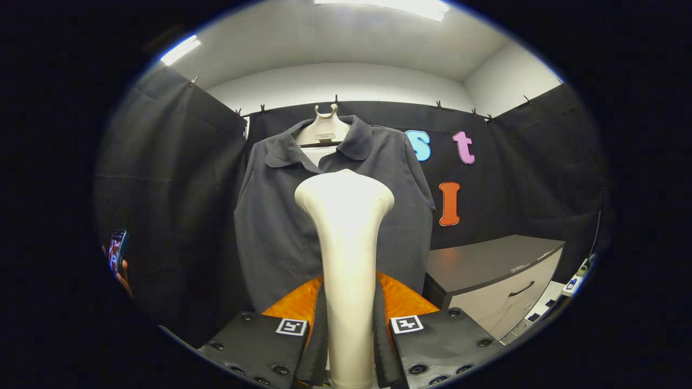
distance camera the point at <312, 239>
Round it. 35 centimetres, roughly.
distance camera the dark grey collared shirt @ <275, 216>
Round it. 35 centimetres, roughly.
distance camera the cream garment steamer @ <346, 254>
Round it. 12 centimetres, roughly.
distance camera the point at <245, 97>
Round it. 154 centimetres, roughly.
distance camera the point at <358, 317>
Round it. 9 centimetres, roughly.
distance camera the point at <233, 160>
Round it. 95 centimetres, roughly.
